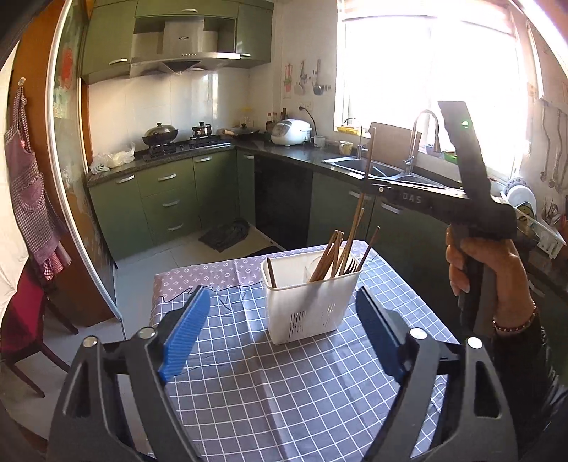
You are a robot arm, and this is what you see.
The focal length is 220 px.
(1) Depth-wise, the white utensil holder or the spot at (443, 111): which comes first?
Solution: the spot at (443, 111)
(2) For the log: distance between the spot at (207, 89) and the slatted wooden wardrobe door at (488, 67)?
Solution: not in this picture
